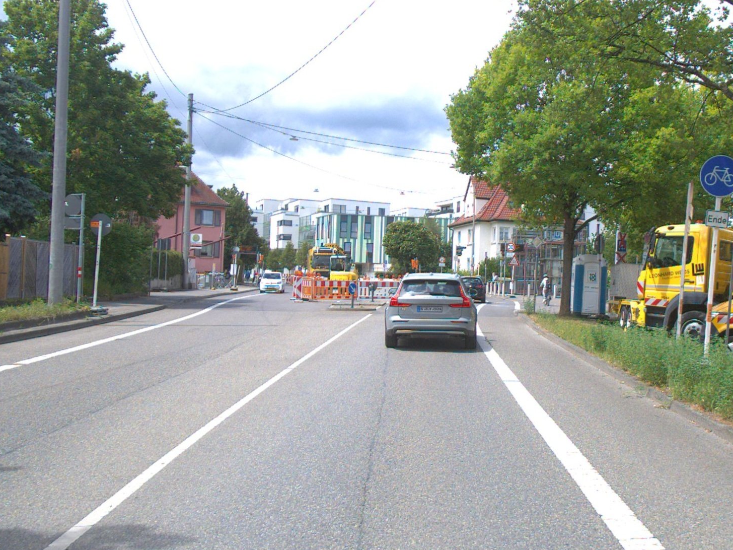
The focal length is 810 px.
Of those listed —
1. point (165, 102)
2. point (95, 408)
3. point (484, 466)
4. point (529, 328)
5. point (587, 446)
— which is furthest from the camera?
point (165, 102)

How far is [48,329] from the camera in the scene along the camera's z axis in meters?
18.3

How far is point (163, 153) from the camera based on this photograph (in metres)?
33.1

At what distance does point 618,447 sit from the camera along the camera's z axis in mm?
7133

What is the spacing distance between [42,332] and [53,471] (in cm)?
1247

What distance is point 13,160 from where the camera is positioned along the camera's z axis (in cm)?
2741

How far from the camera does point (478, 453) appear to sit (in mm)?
6915

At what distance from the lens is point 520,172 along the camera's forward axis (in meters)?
27.2

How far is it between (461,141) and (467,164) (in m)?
0.94

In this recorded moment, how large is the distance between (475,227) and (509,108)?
53.1m

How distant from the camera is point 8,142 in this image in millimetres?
27194

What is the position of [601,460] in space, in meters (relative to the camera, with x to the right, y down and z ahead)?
(1.94, 1.46, 6.62)

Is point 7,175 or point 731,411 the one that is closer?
point 731,411

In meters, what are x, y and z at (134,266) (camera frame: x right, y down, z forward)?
(-10.55, -0.38, 37.94)

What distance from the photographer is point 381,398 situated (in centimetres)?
982

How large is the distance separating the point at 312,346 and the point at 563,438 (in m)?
9.42

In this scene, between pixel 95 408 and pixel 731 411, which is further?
pixel 95 408

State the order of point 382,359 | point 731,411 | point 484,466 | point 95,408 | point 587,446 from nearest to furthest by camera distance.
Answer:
point 484,466, point 587,446, point 731,411, point 95,408, point 382,359

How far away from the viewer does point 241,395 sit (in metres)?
10.1

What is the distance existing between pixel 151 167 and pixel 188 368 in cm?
2206

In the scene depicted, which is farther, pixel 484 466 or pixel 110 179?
pixel 110 179

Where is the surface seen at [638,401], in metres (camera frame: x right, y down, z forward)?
(3.31, 1.47, 9.73)

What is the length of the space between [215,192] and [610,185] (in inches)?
2249
